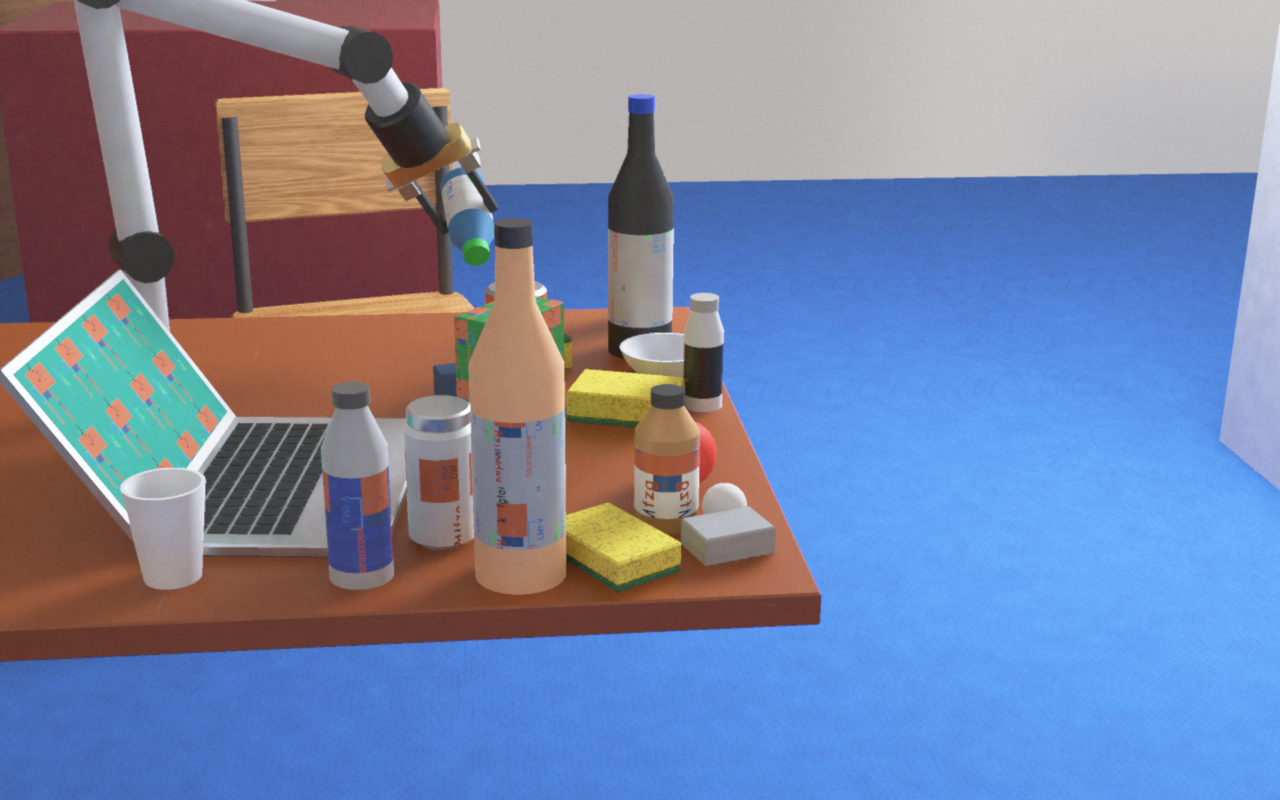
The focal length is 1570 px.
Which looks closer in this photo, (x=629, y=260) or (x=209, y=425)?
(x=209, y=425)

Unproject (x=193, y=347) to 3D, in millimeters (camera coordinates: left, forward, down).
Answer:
(532, 1871, -63)

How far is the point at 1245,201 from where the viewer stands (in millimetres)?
5850

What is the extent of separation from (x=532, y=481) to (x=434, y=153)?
58.4 centimetres

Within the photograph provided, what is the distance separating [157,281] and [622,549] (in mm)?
634

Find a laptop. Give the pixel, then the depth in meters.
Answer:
[173, 417], 1.502 meters

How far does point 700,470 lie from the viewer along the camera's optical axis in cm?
146.0

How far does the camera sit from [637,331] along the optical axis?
5.989 ft

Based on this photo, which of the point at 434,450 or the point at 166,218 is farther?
the point at 166,218

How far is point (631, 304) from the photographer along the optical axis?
1.81 m

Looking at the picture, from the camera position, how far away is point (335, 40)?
1.60m

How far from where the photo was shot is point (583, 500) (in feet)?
4.79

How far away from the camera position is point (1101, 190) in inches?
236.53

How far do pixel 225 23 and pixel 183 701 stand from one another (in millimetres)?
1303

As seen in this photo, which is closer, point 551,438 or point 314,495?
point 551,438

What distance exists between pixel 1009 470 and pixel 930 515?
0.32 m

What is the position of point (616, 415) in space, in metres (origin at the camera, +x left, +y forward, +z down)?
(0.024, 1.633, 0.016)

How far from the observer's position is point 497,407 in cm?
122.7
